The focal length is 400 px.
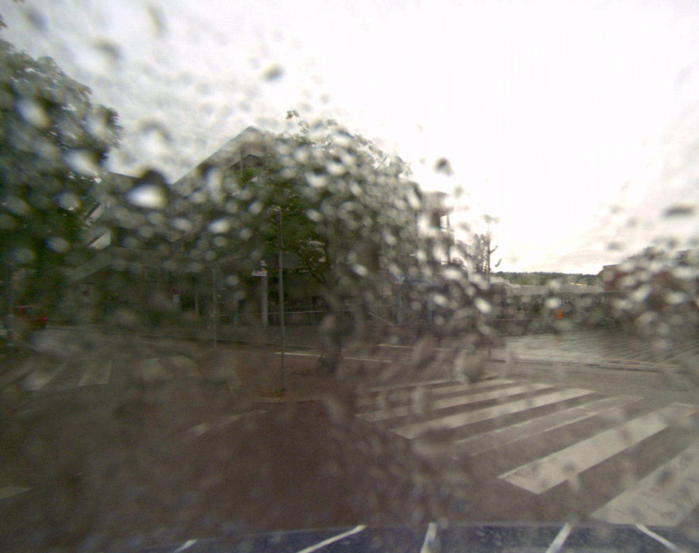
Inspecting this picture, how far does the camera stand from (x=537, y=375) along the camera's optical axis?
12.1 meters

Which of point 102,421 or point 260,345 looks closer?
point 102,421

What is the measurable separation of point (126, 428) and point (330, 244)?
225 inches

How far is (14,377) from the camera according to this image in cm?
1226

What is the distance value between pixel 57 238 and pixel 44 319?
80.9ft

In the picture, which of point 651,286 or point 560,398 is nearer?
point 560,398

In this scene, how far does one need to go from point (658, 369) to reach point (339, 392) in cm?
1230

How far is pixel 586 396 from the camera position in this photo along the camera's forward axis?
27.1 feet

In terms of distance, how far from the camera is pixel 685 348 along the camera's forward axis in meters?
51.5

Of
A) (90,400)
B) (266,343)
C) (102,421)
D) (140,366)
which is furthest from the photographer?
(266,343)

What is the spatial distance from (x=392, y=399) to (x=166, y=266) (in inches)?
1707

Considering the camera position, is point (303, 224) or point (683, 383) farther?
point (683, 383)

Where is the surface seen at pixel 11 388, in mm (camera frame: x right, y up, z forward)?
(-7271, -2588, 10564)

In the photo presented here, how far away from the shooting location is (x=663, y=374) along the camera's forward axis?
38.8 feet

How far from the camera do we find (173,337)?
28.6 meters

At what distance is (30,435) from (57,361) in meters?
10.6

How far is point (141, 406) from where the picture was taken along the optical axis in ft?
26.7

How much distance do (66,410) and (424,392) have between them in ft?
21.5

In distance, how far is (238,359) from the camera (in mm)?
15442

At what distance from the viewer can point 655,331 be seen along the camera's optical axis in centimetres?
4988

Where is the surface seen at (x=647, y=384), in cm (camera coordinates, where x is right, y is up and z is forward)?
(855, -303, 984)

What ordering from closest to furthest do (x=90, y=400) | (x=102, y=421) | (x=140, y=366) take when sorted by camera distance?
(x=102, y=421)
(x=90, y=400)
(x=140, y=366)

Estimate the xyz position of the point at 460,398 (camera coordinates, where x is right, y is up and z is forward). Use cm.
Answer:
(246, -269, 838)
